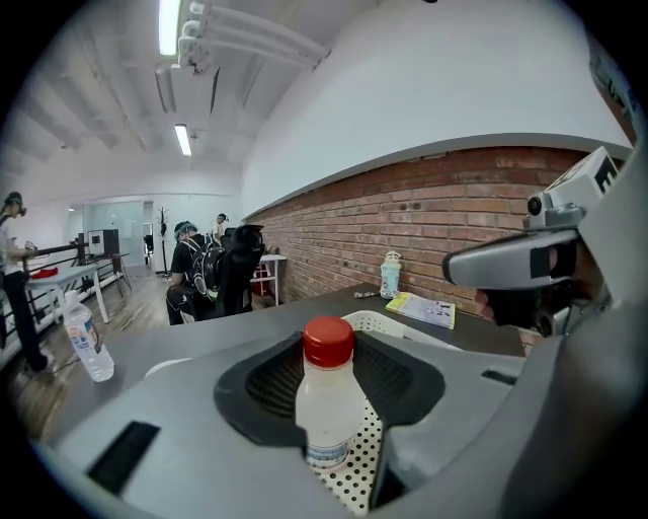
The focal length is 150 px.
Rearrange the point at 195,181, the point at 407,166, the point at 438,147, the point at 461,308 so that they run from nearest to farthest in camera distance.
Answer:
the point at 438,147 → the point at 461,308 → the point at 407,166 → the point at 195,181

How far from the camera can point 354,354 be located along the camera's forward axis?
0.100 m

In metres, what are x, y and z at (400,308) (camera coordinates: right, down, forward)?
(0.303, 0.209, 0.571)

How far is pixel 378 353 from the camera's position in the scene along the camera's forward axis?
0.075 metres

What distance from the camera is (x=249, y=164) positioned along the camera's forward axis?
302.1 centimetres

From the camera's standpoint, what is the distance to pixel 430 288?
62.8 centimetres

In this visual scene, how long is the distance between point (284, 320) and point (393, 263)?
51.9cm

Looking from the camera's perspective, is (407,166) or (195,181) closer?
(407,166)

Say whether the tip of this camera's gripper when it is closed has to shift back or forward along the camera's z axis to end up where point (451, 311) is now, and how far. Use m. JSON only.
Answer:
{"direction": "forward", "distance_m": 0.393}

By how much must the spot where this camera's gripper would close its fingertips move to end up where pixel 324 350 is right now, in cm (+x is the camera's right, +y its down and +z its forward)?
(-0.9, 0.9, -1.7)

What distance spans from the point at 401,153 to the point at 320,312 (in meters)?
0.772

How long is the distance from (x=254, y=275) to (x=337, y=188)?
1.282 metres

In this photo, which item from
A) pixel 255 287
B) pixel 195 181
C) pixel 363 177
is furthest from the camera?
pixel 195 181

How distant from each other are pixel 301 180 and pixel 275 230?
1.052 meters

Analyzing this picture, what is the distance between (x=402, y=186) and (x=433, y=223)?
9.95 inches

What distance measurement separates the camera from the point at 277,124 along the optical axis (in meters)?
1.655

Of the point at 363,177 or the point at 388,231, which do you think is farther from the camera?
the point at 363,177

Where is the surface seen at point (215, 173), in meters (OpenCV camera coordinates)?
(-3.129, -2.365, 3.460)

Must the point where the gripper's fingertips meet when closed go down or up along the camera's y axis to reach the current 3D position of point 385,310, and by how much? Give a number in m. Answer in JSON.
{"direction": "down", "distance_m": 0.164}

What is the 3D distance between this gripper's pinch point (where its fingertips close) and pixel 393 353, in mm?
49

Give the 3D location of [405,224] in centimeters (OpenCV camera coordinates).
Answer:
(39.9, -16.5, 71.1)

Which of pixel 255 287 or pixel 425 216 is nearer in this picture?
pixel 425 216

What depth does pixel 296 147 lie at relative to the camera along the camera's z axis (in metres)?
1.266

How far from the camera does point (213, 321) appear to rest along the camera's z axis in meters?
0.432

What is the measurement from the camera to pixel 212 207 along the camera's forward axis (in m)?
3.567

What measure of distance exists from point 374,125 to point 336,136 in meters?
0.300

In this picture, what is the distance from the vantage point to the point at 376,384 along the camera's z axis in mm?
74
